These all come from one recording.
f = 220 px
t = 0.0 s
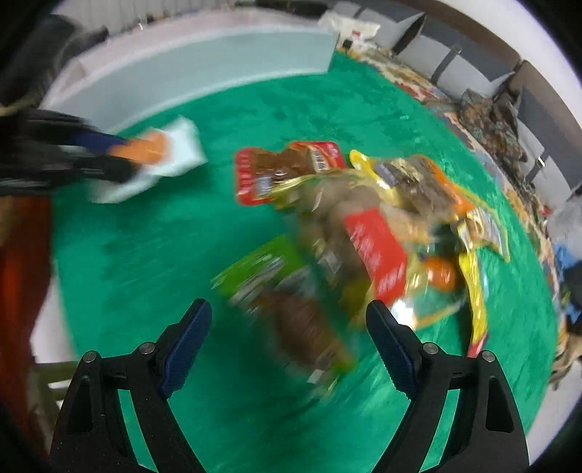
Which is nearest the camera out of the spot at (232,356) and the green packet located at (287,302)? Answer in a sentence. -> Between the spot at (232,356) and the green packet located at (287,302), the one closer to the camera is the spot at (232,356).
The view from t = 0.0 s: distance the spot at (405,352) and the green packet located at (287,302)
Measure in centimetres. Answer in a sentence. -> The estimated distance from the green packet located at (287,302) to the spot at (405,352) is 11.1 cm.
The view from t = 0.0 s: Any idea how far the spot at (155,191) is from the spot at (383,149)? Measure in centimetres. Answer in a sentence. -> The spot at (155,191) and the spot at (383,149) are 29.1 cm apart.
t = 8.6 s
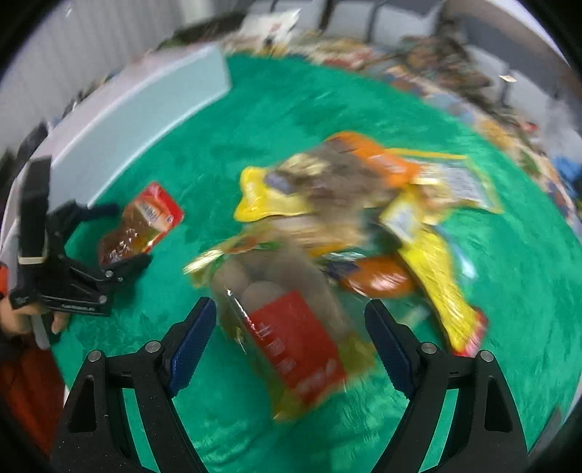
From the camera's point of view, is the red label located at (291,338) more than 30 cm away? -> No.
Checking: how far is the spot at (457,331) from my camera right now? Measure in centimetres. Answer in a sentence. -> In this image, the depth of the spot at (457,331) is roughly 13.1 cm.
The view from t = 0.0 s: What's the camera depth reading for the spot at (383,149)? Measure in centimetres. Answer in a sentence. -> Along the camera's viewing axis, the spot at (383,149) is 27.7 cm out.
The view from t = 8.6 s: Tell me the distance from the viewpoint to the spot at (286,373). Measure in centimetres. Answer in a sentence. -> The distance from the camera to the spot at (286,373) is 11.6 cm.
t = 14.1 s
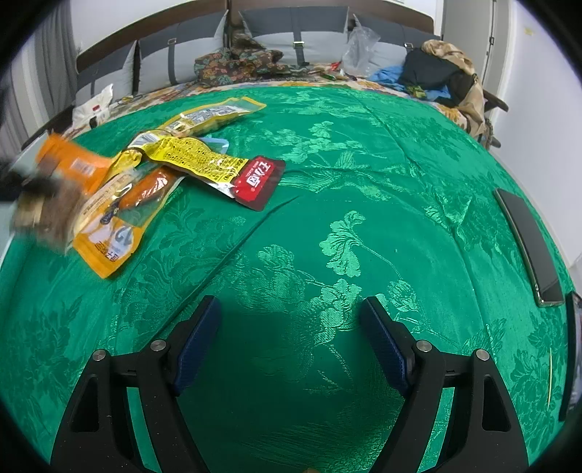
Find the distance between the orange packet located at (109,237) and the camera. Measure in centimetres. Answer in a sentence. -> The orange packet located at (109,237) has a depth from the camera of 14.7 cm.
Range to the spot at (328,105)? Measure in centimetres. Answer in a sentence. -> Along the camera's viewing axis, the spot at (328,105) is 33.0 cm out.
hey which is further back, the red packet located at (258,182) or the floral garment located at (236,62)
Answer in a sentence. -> Between the red packet located at (258,182) and the floral garment located at (236,62), the object deeper in the scene is the floral garment.
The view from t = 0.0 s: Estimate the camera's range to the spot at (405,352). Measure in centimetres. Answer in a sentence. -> The scene depth at the spot at (405,352) is 6.9 cm.
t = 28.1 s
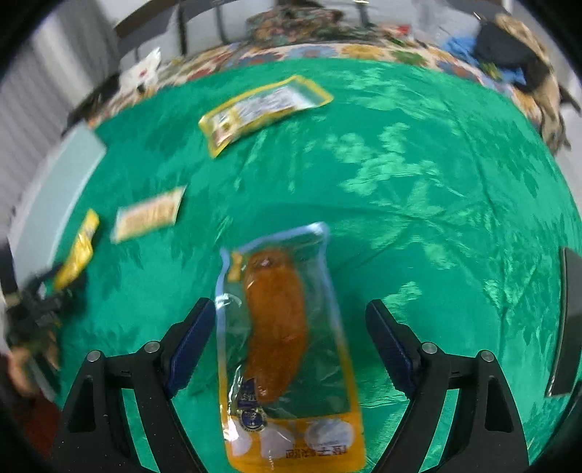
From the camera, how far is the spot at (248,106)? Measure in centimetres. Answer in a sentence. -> The distance between the camera and the spot at (248,106) comes out to 23.0 cm.
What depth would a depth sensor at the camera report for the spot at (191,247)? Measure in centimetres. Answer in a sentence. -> The scene depth at the spot at (191,247) is 18.2 cm.
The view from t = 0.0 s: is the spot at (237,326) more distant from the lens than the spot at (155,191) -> No.
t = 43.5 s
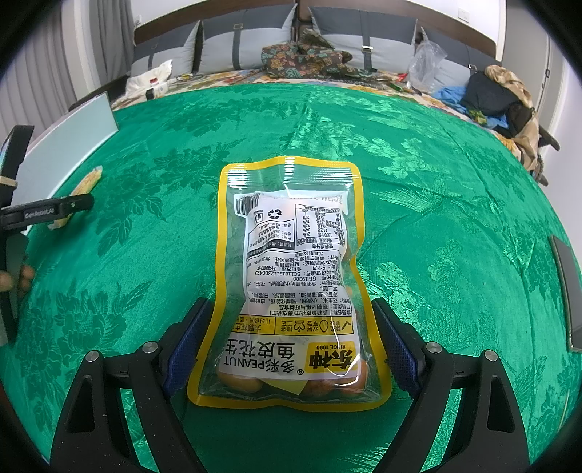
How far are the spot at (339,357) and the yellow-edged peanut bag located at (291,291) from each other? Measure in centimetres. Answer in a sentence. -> In the real scene, the spot at (339,357) and the yellow-edged peanut bag located at (291,291) are separated by 4.0 cm, point to point.
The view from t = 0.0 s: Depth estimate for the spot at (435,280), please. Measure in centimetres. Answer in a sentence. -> The spot at (435,280) is at a depth of 18.9 cm.
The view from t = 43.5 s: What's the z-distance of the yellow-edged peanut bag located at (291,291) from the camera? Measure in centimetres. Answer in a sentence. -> The depth of the yellow-edged peanut bag located at (291,291) is 10.9 cm.
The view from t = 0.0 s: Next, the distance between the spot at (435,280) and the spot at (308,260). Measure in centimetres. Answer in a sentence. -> A straight line from the spot at (435,280) to the spot at (308,260) would be 13.4 cm long.
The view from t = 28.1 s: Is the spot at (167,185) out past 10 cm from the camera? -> Yes.
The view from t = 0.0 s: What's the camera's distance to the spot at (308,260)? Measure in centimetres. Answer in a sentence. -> The z-distance from the camera to the spot at (308,260) is 18.7 cm.
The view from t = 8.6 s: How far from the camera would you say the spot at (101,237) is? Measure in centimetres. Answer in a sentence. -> Seen from the camera, the spot at (101,237) lies at a depth of 21.3 cm.
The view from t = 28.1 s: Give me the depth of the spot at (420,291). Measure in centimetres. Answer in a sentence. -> The spot at (420,291) lies at roughly 13.3 cm from the camera.
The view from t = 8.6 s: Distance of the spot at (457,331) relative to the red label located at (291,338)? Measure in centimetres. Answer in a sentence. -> The vector from the red label located at (291,338) to the spot at (457,331) has a length of 13.3 cm.
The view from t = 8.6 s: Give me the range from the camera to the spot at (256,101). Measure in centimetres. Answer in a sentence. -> In camera coordinates, the spot at (256,101) has a depth of 31.5 cm.
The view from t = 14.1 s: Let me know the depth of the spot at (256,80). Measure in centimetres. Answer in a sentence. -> As far as I can tell, the spot at (256,80) is 74.2 cm from the camera.
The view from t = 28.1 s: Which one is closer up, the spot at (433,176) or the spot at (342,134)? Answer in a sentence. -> When the spot at (433,176) and the spot at (342,134) are compared by distance to the camera, the closer is the spot at (433,176).
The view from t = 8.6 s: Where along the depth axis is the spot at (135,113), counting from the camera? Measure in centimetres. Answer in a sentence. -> The spot at (135,113) appears at a camera distance of 24.7 cm.
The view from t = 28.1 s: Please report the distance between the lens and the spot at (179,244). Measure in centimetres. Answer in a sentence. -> The spot at (179,244) lies at roughly 18.6 cm from the camera.
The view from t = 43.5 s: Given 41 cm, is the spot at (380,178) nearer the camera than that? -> Yes.
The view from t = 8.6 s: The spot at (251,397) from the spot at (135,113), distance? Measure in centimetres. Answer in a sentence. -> In the real scene, the spot at (251,397) and the spot at (135,113) are separated by 39.5 cm, point to point.
